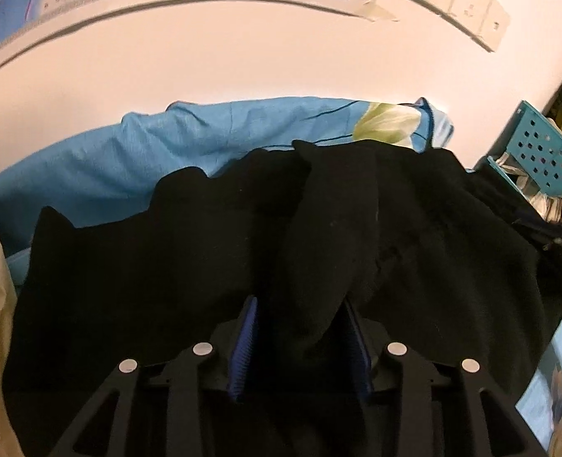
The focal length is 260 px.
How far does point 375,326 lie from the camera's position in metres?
0.09

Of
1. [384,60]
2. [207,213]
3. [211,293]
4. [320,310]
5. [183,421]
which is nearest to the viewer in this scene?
[183,421]

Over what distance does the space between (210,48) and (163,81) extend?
0.141 feet

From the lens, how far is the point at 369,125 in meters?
0.27

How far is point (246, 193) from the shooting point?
152 millimetres

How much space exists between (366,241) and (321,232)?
0.02 meters

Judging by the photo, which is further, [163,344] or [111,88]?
[111,88]

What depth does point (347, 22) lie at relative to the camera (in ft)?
0.55

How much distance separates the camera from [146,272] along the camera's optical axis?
125 mm

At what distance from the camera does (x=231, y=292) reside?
4.73 inches

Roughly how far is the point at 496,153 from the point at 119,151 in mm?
846

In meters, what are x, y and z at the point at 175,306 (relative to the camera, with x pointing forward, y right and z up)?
(0.116, -0.053, -0.038)

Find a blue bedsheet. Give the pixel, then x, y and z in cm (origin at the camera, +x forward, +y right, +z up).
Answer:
[138,146], at (17.0, -11.2, 6.4)

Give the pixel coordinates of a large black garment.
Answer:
[337,217]

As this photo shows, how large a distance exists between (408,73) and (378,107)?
0.07 m

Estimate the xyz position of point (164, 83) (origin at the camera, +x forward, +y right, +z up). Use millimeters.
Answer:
(157, -90, 111)

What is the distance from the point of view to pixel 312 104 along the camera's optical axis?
0.23 m

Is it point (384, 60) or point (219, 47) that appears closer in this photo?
point (219, 47)

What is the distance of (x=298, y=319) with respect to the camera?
0.10 m
